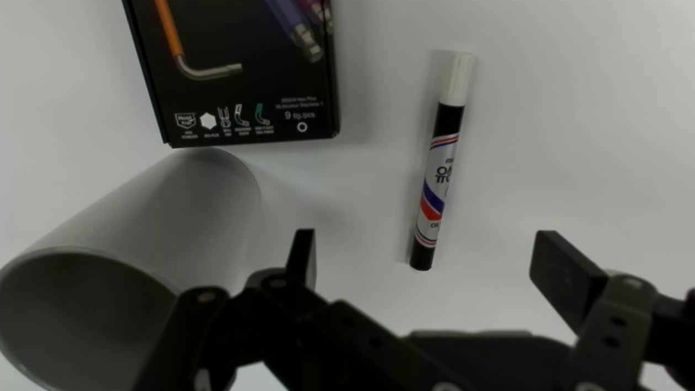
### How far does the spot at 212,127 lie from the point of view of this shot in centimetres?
21.5 cm

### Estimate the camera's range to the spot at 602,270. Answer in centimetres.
12.5 cm

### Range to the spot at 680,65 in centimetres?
23.0 cm

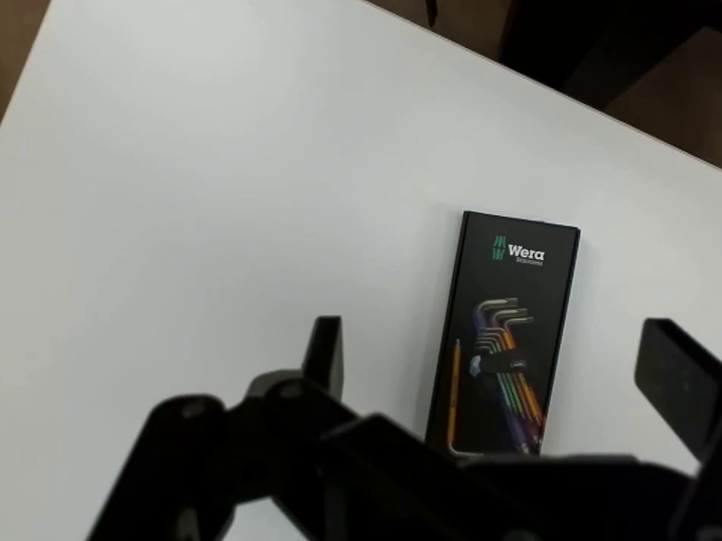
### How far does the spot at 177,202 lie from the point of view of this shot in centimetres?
52.8 cm

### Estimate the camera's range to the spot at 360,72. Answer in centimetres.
49.6 cm

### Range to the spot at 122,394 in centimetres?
54.7 cm

